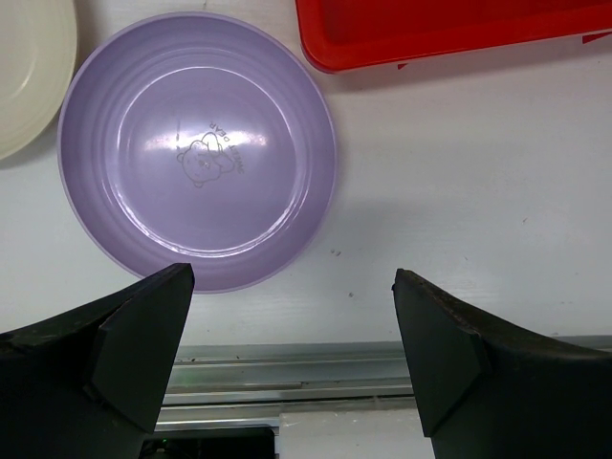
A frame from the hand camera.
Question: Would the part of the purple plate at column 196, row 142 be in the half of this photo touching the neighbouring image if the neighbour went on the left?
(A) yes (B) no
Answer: A

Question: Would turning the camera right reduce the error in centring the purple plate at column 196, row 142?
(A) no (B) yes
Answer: A

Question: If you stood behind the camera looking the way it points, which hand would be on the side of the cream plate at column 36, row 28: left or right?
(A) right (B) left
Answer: B

